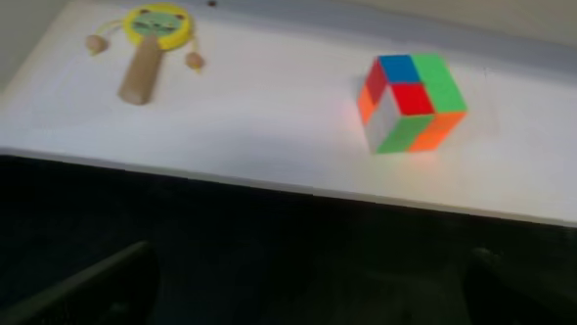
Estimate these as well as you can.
Input: Do the fingers need to come up or go down in the wrist cam's view to aim at the rattle drum? Answer in a sentence.
Output: In image space, the end effector points at the rattle drum after moving up.
Input: The colour cube is how far from the camera in cm? Answer in a sentence.
Output: Measured from the camera, the colour cube is 19.9 centimetres away.
Input: How much should the hand move up or down, in its own frame, to line up with the colour cube in cm? Answer in a sentence.
Output: Looking through the wrist camera, the vertical separation between the gripper's forward line and the colour cube is 0.5 centimetres up.
Input: gripper to the rattle drum: go left or go right? Answer in a sentence.
Output: The rattle drum is positioned to the gripper's left.
Input: What lateral offset separates the colour cube from the gripper's fingertips in cm? Answer in a sentence.
Output: With respect to the gripper tips, the lateral displacement of the colour cube is 6.0 centimetres right.
Input: How far must I push the gripper forward so the fingertips line up with the rattle drum in cm? Answer in a sentence.
Output: The fingertips would draw even with the rattle drum after a forward move of 17.3 centimetres.
